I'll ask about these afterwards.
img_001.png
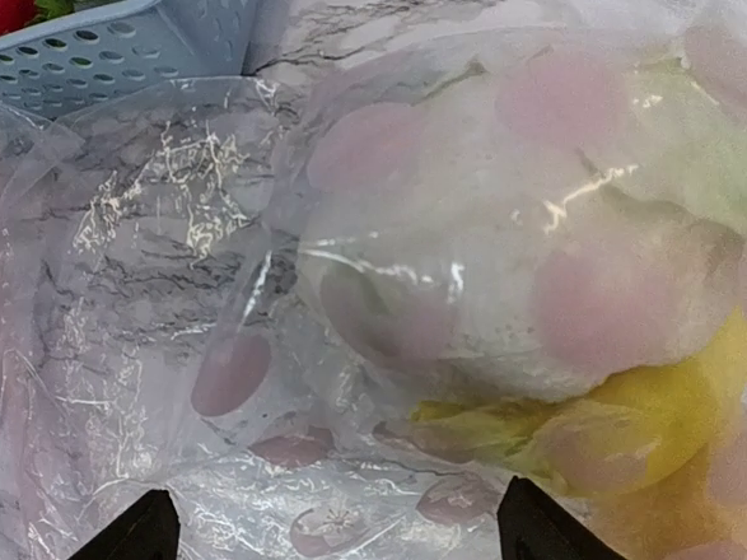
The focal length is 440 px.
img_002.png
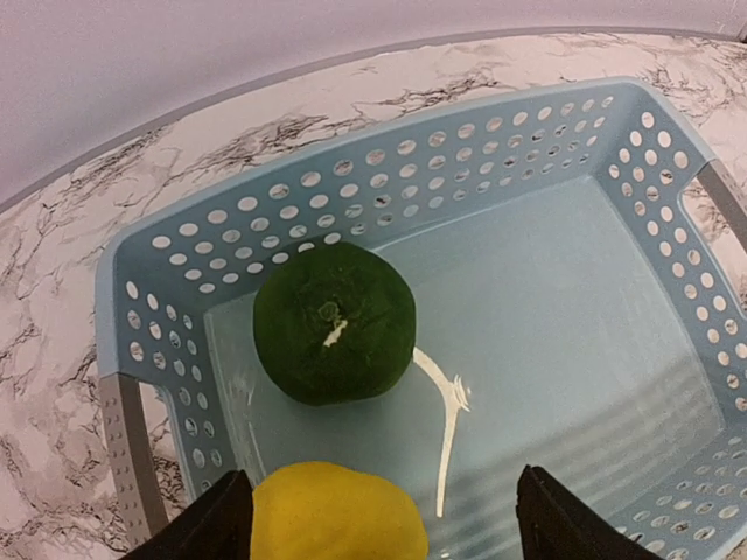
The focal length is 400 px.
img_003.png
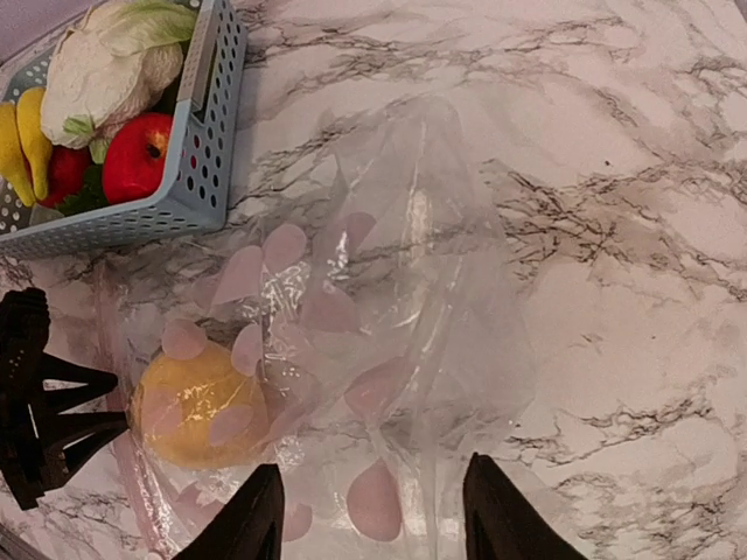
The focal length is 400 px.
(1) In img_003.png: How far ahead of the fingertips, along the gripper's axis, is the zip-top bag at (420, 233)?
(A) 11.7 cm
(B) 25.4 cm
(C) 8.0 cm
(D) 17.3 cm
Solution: D
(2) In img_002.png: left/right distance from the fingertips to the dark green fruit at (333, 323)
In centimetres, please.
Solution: left: 2.0 cm
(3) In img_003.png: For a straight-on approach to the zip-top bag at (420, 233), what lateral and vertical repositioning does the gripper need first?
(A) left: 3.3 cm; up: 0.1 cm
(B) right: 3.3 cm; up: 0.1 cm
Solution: B
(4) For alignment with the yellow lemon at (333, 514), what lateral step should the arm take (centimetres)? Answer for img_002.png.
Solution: left: 1.8 cm
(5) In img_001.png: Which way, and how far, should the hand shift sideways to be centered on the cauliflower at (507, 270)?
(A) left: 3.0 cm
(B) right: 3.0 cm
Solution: B
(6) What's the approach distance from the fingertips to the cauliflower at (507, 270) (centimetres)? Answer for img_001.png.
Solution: 0.8 cm
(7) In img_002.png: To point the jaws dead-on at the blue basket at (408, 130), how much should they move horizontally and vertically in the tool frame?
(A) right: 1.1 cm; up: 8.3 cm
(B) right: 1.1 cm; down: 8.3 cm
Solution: A
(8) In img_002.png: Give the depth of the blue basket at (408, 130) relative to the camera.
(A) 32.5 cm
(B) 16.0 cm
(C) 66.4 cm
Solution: B
